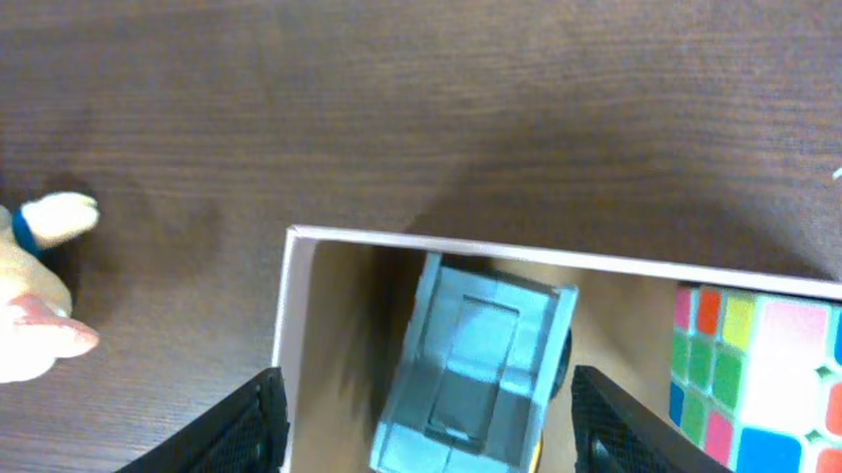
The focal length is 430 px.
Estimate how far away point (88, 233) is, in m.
0.25
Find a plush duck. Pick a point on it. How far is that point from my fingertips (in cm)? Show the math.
Where the fingertips would meet: at (416, 391), depth ≈ 9.5 cm
Plush duck: at (42, 335), depth ≈ 18.6 cm
Forward = object depth − fingertip depth = 18.6 − 9.5 = 9.1 cm
Right of the fingertips ≈ -16.5 cm
Down from the fingertips ≈ 1.0 cm
Straight-line distance = √(forward² + right² + down²) = √(9.1² + (-16.5)² + 1.0²) = 18.9 cm
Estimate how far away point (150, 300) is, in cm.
23.8
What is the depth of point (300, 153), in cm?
22.1
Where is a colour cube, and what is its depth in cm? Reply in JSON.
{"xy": [755, 388], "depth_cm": 12.3}
